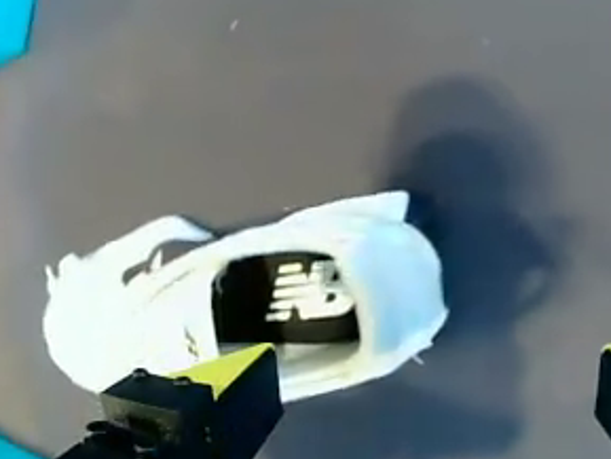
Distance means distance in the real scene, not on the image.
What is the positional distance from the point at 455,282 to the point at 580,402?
118 millimetres

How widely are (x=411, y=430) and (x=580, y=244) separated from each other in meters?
0.16

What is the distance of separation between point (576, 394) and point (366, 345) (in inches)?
7.01

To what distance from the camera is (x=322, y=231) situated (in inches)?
7.19

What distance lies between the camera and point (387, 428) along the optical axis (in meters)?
0.27

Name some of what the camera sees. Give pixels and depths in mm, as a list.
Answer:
- white shoe (244,311): 252 mm

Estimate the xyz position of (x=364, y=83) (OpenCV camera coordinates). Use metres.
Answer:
(0.033, -0.087, 0.257)

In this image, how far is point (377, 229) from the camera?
0.595 feet

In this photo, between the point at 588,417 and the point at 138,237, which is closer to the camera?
the point at 588,417

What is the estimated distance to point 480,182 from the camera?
24.1 centimetres

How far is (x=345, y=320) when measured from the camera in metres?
0.23

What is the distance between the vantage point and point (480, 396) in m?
0.25

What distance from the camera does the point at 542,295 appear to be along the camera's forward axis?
9.24 inches

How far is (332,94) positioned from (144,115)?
0.14m

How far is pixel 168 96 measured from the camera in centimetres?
29.9

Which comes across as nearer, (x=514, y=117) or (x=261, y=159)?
(x=514, y=117)

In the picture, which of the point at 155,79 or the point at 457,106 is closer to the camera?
the point at 457,106

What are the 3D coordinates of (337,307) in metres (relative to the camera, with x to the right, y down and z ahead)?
(0.015, 0.040, 0.228)
